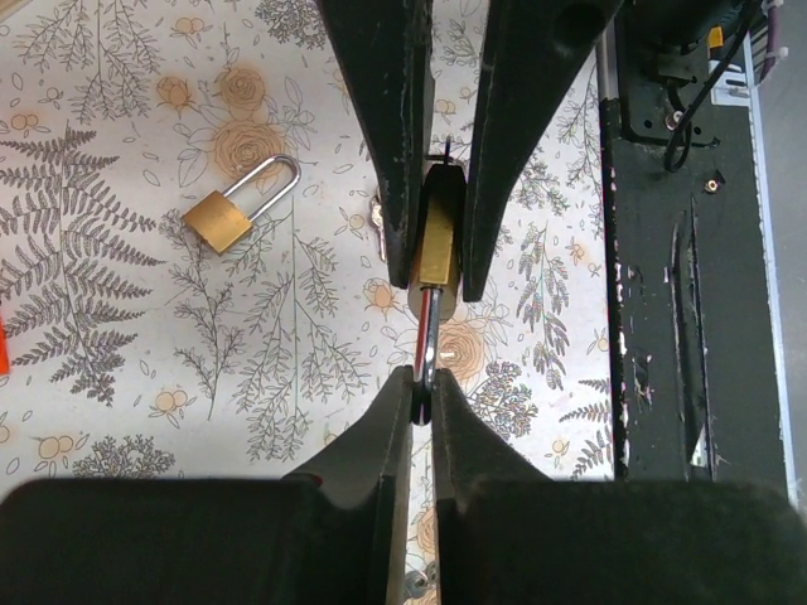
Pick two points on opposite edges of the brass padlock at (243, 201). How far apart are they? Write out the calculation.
Physical span ≈ 7.4 cm
Edge pixels: (200, 236), (296, 160)
Span in pixels = √((296 − 200)² + (236 − 160)²) = 122 px
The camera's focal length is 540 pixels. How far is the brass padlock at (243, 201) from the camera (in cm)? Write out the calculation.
Depth = focal length × physical span ÷ span in pixels = 540 × 7.4 ÷ 122 = 32.8 cm
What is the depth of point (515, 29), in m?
0.085
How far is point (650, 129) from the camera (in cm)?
37.9
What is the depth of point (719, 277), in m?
0.379
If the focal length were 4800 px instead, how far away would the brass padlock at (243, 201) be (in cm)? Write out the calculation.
Depth = focal length × physical span ÷ span in pixels = 4800 × 7.4 ÷ 122 = 291.1 cm
